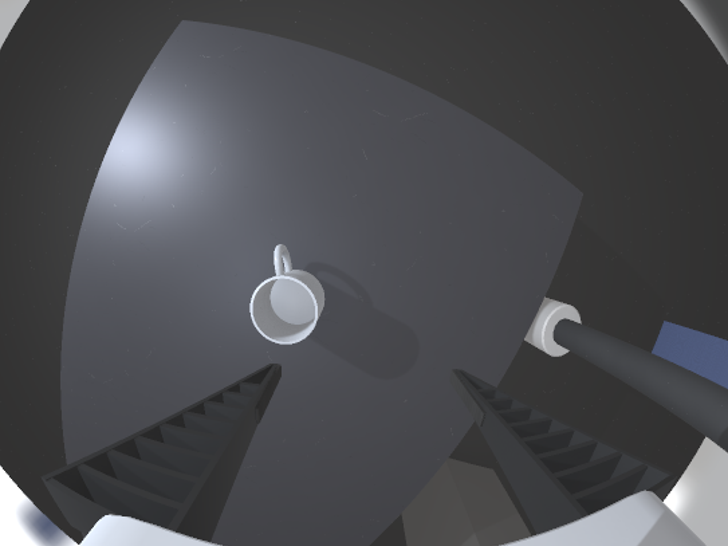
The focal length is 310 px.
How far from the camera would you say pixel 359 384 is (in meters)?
0.443

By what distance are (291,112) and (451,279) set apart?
1.118 ft

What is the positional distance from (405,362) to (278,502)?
38.8 centimetres

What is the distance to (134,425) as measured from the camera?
44.0 cm

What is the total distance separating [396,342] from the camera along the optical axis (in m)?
0.438

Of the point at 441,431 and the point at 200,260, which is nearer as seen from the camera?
the point at 200,260

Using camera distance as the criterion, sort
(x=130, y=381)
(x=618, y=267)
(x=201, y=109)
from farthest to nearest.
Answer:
(x=618, y=267) > (x=130, y=381) > (x=201, y=109)

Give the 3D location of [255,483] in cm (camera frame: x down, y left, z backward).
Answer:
(40.0, 20.2, -45.8)

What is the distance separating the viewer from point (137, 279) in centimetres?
41.5

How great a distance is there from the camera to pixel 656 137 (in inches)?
46.31

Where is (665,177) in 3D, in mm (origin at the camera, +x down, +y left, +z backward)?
(-612, -1927, -1202)

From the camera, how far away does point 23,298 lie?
44.42 inches

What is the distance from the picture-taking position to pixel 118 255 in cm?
40.9

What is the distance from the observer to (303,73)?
395 mm

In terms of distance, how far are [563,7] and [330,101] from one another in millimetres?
2014

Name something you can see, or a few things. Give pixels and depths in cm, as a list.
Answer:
- mug (287, 302): 42.3 cm

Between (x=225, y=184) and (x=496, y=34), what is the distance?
1545mm

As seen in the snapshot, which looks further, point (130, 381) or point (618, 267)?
point (618, 267)
